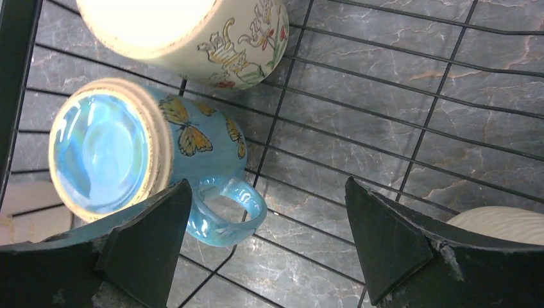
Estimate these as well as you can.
The gripper's remaining advance to be level with the taller cream mug at pixel (216, 40) is 6 centimeters.
From the end effector fingertips to the blue butterfly mug at pixel (138, 139) it is 7 centimeters.
Compared with the jaws, the taller cream mug at pixel (216, 40) is off to the left.
